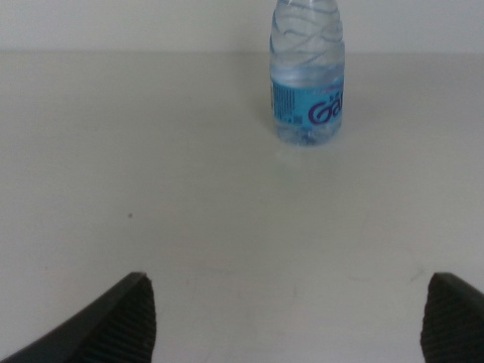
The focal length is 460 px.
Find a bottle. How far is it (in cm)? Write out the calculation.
Location: (307, 75)
Edge pixels: (269, 72), (344, 72)
Apparent span = 344 - 269 = 75 px
Real span ≈ 6.7 cm
Depth = focal length · real span / apparent span = 460 · 6.7 / 75 = 41.1 cm
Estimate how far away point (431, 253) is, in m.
0.312
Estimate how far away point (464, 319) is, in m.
0.097
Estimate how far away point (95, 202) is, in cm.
37.4
